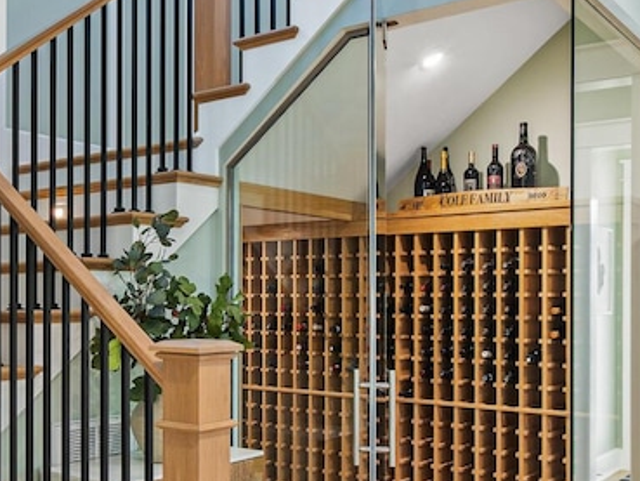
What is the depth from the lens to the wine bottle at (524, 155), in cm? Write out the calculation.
Edge pixels: (523, 122), (523, 189)
Actual size across the view ≈ 31.9 cm
Size in the image = 189 - 122 = 67 px
Focal length ≈ 900 px
Depth = focal length * actual size / size in the image = 900 * 31.9 / 67 = 428.5 cm
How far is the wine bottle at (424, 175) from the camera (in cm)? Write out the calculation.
Edge pixels: (424, 147), (424, 196)
Actual size across the view ≈ 25.1 cm
Size in the image = 196 - 147 = 49 px
Depth = focal length * actual size / size in the image = 900 * 25.1 / 49 = 461.0 cm
